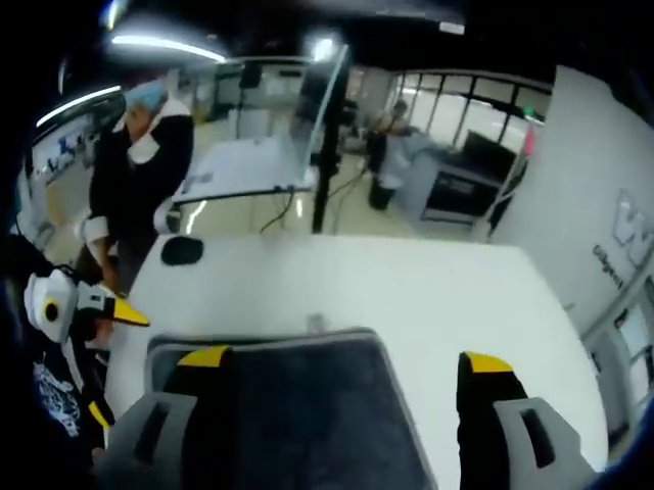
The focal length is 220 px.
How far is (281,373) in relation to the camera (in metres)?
0.230

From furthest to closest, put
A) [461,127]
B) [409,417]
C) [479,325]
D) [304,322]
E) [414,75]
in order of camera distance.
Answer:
[414,75] > [461,127] > [479,325] > [304,322] > [409,417]

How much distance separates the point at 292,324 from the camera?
0.978ft

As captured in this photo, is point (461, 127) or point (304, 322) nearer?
point (304, 322)

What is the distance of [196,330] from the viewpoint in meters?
0.249

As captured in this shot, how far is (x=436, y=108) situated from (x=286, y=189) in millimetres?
4770

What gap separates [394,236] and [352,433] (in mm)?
1786

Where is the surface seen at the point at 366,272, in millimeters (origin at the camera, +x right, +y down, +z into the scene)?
(46, 33, 407)

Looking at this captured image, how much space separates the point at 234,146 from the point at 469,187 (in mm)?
2082

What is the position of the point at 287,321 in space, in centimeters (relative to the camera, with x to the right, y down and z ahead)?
(-7.9, 9.8, 30.0)

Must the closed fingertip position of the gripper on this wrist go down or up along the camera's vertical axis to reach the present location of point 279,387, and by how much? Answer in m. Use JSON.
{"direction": "down", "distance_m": 0.103}

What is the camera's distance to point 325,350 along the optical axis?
0.265m

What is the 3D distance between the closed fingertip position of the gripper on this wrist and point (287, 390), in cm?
15.8

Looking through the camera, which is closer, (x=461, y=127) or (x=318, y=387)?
(x=318, y=387)

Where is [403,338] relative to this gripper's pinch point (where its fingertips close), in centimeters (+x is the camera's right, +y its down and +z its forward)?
(8.5, 7.6, 18.4)

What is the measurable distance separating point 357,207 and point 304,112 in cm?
177.6

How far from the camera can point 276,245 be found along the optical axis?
0.415m

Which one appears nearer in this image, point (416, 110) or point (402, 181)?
point (402, 181)

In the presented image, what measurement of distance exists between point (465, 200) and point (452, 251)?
70.43 inches

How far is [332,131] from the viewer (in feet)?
1.454

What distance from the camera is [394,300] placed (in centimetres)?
36.8

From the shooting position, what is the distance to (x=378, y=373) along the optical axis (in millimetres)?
253

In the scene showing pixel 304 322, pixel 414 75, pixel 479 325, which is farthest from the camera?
pixel 414 75

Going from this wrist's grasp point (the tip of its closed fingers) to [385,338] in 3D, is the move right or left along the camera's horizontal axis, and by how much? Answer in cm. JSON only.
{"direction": "right", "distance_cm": 5.6}

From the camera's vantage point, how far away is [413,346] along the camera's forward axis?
30.3 cm

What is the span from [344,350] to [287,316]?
0.098 meters

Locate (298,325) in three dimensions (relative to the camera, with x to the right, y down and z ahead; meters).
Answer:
(-0.062, 0.103, 0.299)
